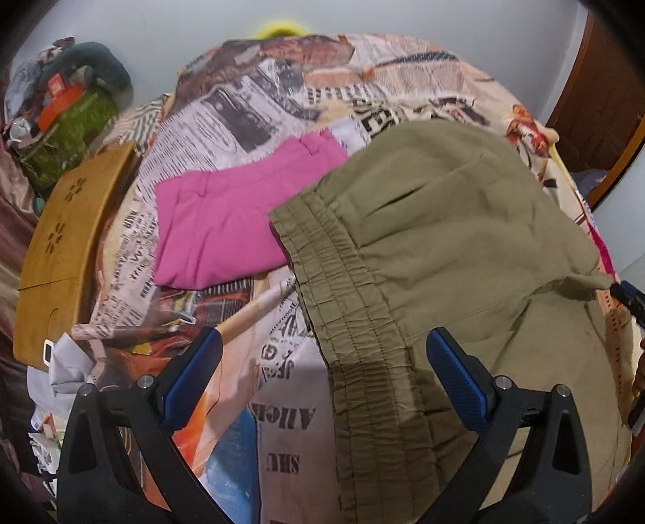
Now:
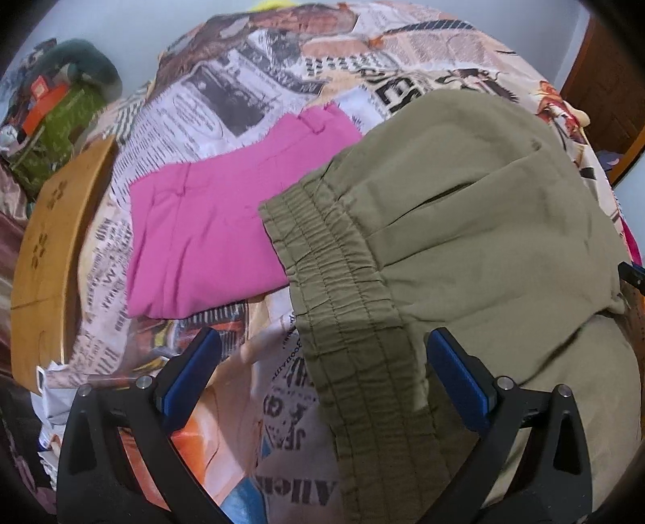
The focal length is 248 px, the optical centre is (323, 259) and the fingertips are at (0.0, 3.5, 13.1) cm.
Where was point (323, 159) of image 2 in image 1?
[317, 175]
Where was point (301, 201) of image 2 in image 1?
[300, 208]
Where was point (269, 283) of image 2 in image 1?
[273, 262]
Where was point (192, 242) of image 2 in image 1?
[211, 232]
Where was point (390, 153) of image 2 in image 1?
[362, 170]
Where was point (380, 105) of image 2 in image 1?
[364, 132]
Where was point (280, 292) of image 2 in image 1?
[280, 269]
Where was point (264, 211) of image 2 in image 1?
[273, 216]
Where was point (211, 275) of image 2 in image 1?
[227, 256]
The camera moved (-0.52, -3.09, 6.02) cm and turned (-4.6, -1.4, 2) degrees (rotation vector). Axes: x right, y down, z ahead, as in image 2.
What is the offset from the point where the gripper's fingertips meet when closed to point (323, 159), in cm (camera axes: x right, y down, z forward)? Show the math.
Match in image 1: (317, 175)
Lens distortion: small
Corrected for the turn = (317, 175) rotated by (4.6, 1.4, -2) degrees = (320, 152)
Parallax in y = 152 - 159 = -7 px, too small to triangulate
Depth by eye ≈ 19.7 cm
Right of the camera ≈ 0.0 cm
Down from the camera ≈ -8.4 cm
From the fingertips = (right, down, depth) - fingertips = (0.0, -8.4, 19.7) - (0.0, 3.5, 13.1) = (0.0, -11.9, 6.6) cm
Is that point where the fingertips would close? no
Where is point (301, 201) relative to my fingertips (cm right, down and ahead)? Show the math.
Match in image 1: (300, 208)
Lens distortion: too large to triangulate
Depth by eye ≈ 15.8 cm
Right of the camera = (x - centre x) × depth / focal length = (301 - 323) × 15.8 / 248 = -1.4 cm
Down from the camera = (y - centre y) × depth / focal length = (201 - 259) × 15.8 / 248 = -3.7 cm
From the fingertips = (right, down, depth) - fingertips = (-1.4, -3.7, 15.8) - (0.0, 3.5, 13.1) = (-1.4, -7.2, 2.7) cm
Is that point where the fingertips would close? no
